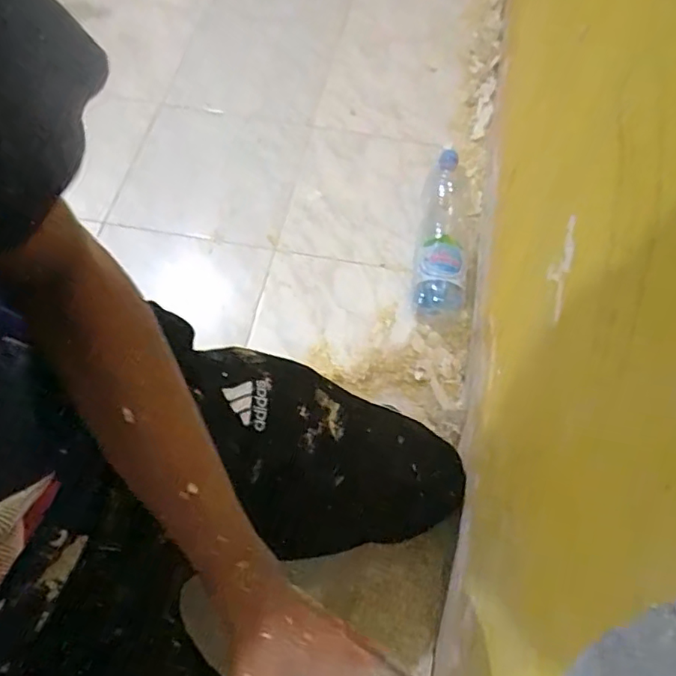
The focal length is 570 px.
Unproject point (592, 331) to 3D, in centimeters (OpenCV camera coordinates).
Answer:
(14.3, -0.4, 31.3)

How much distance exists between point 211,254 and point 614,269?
2.455ft

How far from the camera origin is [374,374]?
2.848 ft

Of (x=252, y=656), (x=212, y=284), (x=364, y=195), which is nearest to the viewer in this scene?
(x=252, y=656)

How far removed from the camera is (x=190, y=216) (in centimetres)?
102.7

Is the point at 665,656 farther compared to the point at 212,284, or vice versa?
the point at 212,284

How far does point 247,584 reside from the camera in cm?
32.4

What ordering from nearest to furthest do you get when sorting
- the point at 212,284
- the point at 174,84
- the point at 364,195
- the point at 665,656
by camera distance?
the point at 665,656
the point at 212,284
the point at 364,195
the point at 174,84

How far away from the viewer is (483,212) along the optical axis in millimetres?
999

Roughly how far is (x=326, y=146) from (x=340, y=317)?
37.0 centimetres

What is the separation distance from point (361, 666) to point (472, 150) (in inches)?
37.89

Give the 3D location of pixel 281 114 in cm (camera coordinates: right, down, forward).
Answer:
(-11.0, -44.3, 114.3)

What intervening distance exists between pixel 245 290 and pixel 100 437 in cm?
57.2

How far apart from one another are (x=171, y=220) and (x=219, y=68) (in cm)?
42.7

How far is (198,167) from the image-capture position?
3.614ft

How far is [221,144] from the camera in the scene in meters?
1.114

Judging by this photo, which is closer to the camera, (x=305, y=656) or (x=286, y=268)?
(x=305, y=656)

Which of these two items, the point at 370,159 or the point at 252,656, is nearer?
the point at 252,656

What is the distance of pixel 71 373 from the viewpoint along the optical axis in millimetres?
364

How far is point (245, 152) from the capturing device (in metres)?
1.104

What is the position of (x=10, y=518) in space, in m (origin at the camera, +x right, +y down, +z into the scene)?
(-0.182, 0.101, 0.322)

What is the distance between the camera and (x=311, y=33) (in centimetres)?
124.6

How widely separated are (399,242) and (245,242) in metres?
0.267
